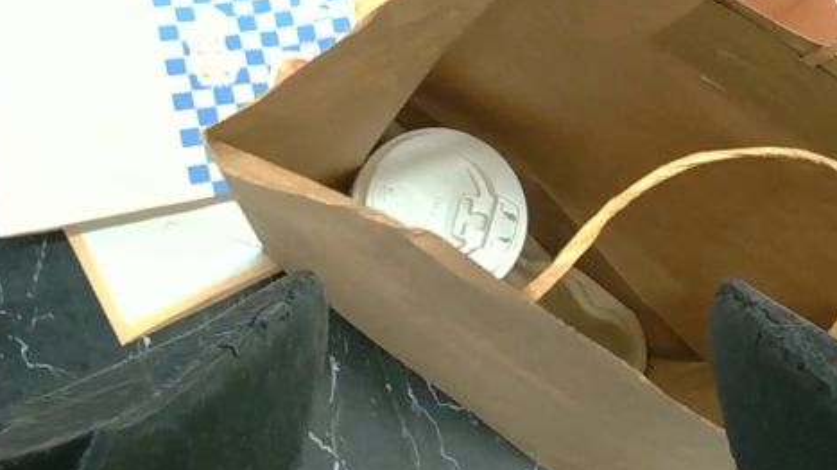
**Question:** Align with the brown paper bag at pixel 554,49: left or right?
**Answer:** It's right for the brown paper bag at pixel 554,49.

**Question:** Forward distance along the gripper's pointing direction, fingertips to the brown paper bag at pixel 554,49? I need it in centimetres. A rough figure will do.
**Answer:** Roughly 16 cm ahead of the tips.

